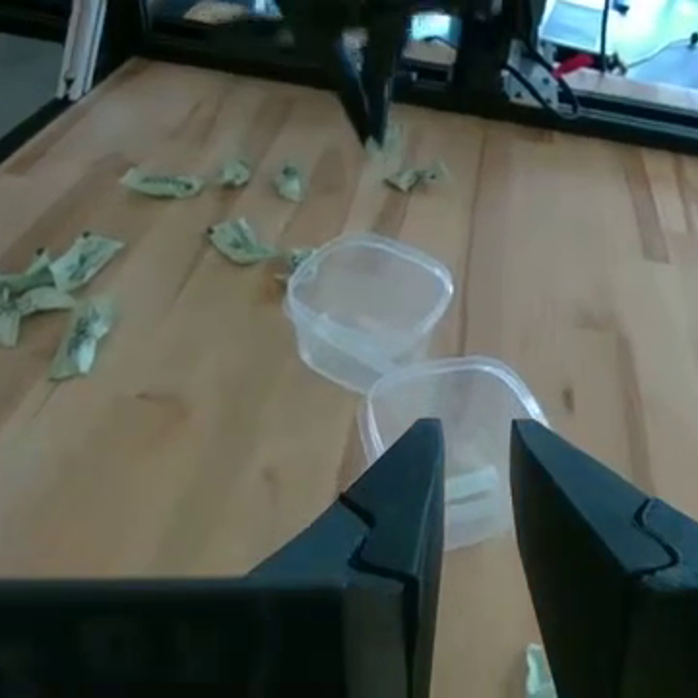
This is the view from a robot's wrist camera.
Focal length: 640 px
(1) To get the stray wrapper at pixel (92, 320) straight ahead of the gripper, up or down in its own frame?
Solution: In the tool frame, pointing straight at the stray wrapper at pixel (92, 320) requires the gripper to move down.
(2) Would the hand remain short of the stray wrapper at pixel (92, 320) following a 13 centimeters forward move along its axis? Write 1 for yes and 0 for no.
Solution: 1
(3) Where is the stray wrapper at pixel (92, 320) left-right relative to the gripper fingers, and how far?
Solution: 8.3 inches left to line up with the stray wrapper at pixel (92, 320).
